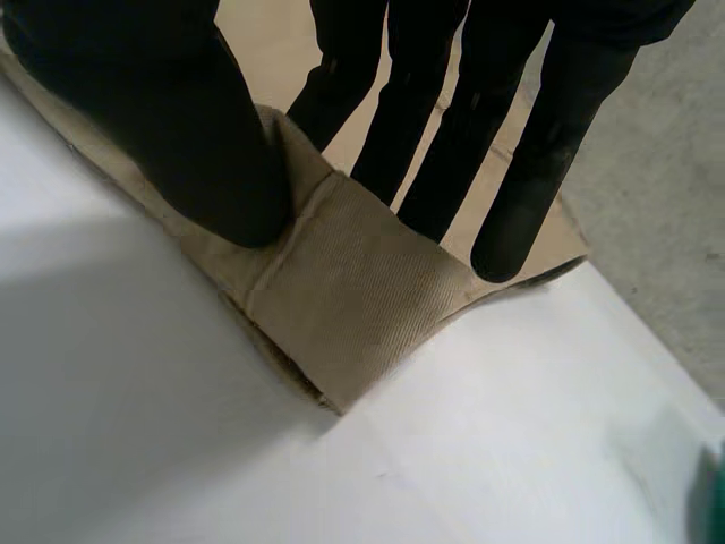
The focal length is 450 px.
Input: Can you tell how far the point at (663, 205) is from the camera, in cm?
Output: approximately 53.8 centimeters
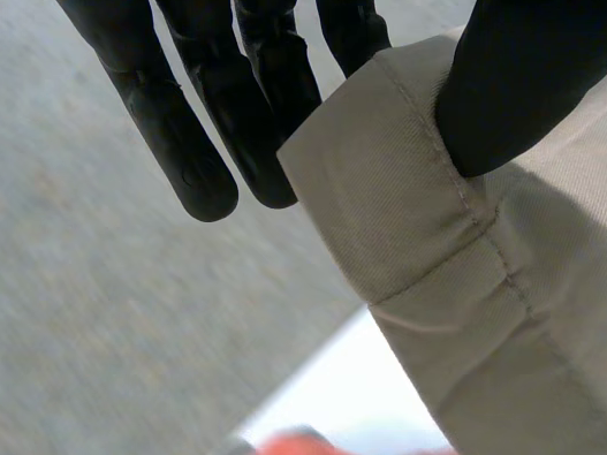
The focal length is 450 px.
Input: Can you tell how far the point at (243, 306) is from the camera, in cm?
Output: approximately 64.7 centimeters
